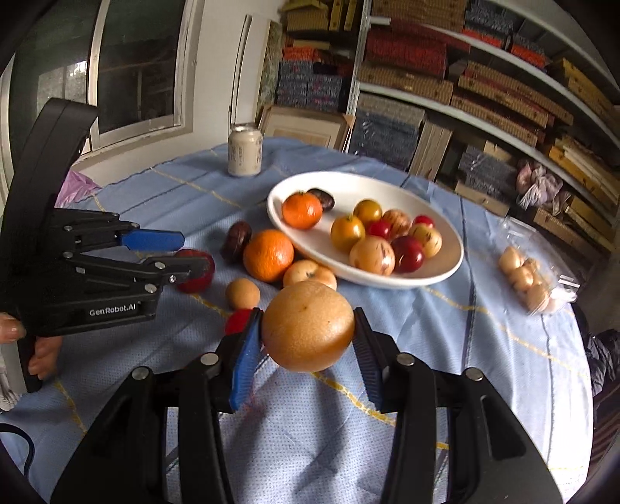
1. Is the desk seen at [446, 349] further away from the camera than the bowl seen at [446, 268]? Reply YES or NO.
NO
2. Roughly how much farther back than the grapefruit seen at [308, 326] is the surface at [269, 292]? Reply in plain English.
Around 10.7 centimeters, I think.
3. Quick one: depth of the surface at [345, 303]? Reply in plain English.
11.0 centimeters or so.
4. Let me know the depth of the surface at [446, 348]. Reply in plain English.
That's 17.7 centimeters.
5. What distance is there between the grapefruit seen at [308, 326] and the bowl seen at [446, 268]? Reply in plain English.
Just about 19.8 centimeters.
6. Which lies at a shorter distance from the camera: the surface at [126, 244] or the surface at [445, 302]? Reply in plain English.
Going with the surface at [126, 244].
